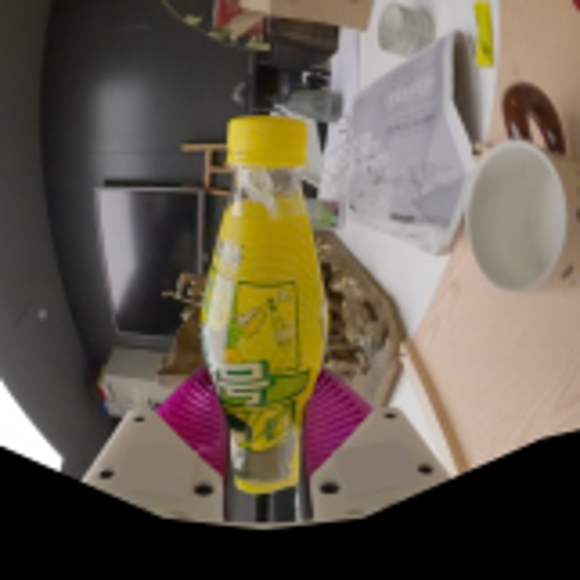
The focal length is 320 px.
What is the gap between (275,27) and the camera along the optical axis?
4.515 ft

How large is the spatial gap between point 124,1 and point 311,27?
4.948 feet

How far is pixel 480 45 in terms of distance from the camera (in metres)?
0.207

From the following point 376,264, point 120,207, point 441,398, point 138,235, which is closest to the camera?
point 441,398

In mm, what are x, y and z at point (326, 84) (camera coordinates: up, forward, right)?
(1013, 1330, 203)

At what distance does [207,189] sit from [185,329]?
1.807 meters

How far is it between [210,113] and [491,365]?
2.314 m

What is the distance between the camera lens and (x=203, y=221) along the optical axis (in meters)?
2.371

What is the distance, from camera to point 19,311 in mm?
1839

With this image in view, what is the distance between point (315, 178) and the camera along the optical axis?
1658mm

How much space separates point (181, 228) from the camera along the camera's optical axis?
238.2 centimetres

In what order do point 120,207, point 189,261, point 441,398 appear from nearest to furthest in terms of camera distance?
point 441,398 < point 120,207 < point 189,261

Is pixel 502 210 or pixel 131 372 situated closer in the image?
pixel 502 210

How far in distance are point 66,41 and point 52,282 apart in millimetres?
2226

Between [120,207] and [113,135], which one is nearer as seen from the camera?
[113,135]

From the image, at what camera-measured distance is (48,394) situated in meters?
2.245

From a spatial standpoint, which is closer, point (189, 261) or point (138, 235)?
point (138, 235)

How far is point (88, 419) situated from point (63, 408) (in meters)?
0.740

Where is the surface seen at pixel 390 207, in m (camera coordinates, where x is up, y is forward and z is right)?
(0.126, 0.469, 0.161)

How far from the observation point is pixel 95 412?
132.25 inches

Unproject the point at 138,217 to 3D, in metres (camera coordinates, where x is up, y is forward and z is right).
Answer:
(0.552, 2.272, -1.209)

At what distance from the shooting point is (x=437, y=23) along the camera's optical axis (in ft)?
0.891

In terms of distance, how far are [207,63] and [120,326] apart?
255.5 cm
